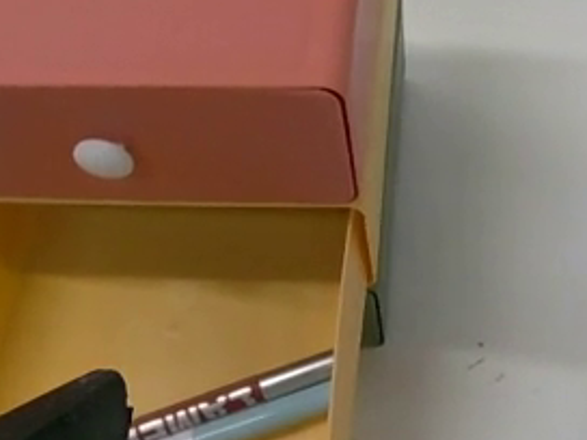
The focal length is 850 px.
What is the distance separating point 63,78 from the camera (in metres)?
0.30

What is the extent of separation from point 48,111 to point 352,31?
11.0 centimetres

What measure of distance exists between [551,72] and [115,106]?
337 millimetres

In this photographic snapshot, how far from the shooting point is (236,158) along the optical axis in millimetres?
321

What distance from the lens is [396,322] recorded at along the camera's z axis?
472 mm

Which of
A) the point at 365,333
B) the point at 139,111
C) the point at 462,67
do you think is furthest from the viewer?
the point at 462,67

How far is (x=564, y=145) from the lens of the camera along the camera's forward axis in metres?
0.51

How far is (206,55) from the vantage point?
297 mm

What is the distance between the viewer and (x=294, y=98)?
28.7cm

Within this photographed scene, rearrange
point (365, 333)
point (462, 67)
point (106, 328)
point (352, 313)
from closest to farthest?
point (352, 313) → point (106, 328) → point (365, 333) → point (462, 67)

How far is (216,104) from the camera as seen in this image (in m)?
0.30

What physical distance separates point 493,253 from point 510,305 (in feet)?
0.11

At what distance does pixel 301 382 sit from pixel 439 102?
0.25 m

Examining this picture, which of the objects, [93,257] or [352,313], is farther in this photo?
[93,257]

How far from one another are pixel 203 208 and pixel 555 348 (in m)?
0.20

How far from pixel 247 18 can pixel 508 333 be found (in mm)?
242

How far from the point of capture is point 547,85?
21.30 inches

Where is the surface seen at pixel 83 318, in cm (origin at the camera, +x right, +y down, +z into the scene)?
(-10.0, 4.8, 42.0)

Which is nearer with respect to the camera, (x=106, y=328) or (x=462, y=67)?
(x=106, y=328)

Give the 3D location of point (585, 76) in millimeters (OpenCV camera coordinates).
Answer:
(190, -93, 539)

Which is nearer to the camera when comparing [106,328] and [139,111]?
[139,111]

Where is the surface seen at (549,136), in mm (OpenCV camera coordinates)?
(160, -52, 519)

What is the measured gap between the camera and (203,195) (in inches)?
13.60
